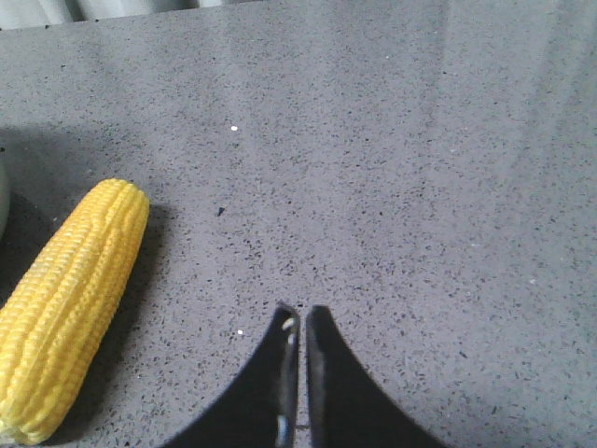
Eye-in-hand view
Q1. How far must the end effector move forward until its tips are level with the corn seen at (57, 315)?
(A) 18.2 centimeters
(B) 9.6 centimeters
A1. B

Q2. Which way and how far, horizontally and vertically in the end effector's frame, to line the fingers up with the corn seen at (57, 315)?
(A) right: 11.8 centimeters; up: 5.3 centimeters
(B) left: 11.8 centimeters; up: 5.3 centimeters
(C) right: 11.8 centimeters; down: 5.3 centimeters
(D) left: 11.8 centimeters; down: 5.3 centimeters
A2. D

